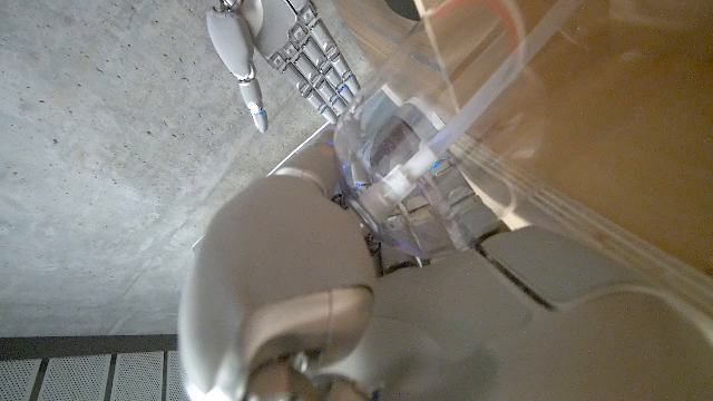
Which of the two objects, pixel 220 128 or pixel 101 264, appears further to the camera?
pixel 101 264

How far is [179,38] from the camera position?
1.963ft

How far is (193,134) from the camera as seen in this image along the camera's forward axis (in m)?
0.747

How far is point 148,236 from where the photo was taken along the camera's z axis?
0.901m

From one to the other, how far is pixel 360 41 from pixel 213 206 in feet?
2.422

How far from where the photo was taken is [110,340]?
112.6 centimetres

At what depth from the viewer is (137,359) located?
115.1cm

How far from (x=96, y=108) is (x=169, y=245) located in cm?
50.6

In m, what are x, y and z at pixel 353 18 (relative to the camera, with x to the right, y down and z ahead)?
(-0.010, -0.435, 0.601)

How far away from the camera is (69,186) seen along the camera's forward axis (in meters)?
0.695

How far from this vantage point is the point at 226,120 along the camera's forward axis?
76.2 centimetres

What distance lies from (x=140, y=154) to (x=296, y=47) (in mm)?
688

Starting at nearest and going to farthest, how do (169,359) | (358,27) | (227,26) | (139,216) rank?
(227,26) < (358,27) < (139,216) < (169,359)

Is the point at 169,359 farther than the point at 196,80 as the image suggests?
Yes

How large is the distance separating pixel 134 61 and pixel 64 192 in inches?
16.57

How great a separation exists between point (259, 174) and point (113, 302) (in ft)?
2.643

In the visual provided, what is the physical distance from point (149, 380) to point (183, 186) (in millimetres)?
922

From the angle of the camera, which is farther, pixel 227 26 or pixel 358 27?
pixel 358 27

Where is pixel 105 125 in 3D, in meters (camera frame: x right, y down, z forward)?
(-0.658, -0.210, 0.643)

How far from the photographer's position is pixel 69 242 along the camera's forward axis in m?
0.793

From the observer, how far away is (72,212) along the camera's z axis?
2.437ft

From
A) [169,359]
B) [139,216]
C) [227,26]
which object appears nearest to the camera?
[227,26]

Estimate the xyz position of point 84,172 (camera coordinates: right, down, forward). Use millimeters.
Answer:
(-764, -105, 689)
